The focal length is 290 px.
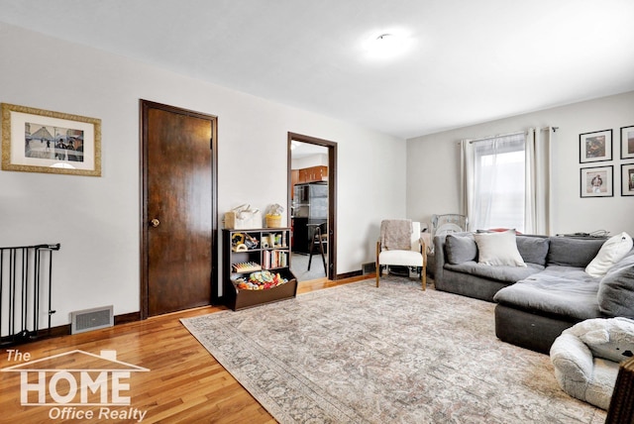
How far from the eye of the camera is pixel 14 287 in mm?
2293

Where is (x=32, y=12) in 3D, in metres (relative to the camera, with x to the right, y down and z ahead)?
(-2.12, -1.49, 2.15)

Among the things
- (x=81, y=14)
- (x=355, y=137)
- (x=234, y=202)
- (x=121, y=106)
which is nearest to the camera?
(x=81, y=14)

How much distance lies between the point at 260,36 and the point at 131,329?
284 centimetres

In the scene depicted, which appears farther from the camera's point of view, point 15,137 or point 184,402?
point 15,137

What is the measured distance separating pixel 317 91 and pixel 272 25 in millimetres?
1355

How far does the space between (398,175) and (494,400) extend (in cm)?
459

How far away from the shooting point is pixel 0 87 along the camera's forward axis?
2.27m

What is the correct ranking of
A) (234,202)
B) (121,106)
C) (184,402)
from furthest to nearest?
(234,202) → (121,106) → (184,402)

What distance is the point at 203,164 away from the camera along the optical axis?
130 inches

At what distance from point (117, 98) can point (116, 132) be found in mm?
325

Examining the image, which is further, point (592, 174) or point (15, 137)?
point (592, 174)

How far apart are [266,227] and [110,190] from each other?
1.71 metres

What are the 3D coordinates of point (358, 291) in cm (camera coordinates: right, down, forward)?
(57, 110, 398)

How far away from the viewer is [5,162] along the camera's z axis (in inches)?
89.5

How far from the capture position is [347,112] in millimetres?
4402

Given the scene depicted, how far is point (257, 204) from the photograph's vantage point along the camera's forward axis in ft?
12.3

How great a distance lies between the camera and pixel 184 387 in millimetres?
1764

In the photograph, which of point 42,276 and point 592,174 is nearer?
point 42,276

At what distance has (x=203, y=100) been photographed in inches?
131

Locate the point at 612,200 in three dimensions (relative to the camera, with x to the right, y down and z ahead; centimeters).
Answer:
(378, -15, 369)

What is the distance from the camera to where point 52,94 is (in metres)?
2.47

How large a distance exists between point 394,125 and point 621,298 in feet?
12.4
